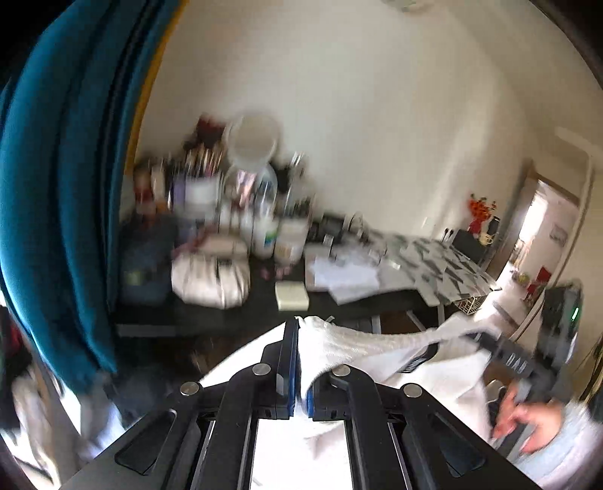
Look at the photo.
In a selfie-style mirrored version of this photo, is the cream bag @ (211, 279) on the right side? yes
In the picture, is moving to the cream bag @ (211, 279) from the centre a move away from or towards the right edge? away from
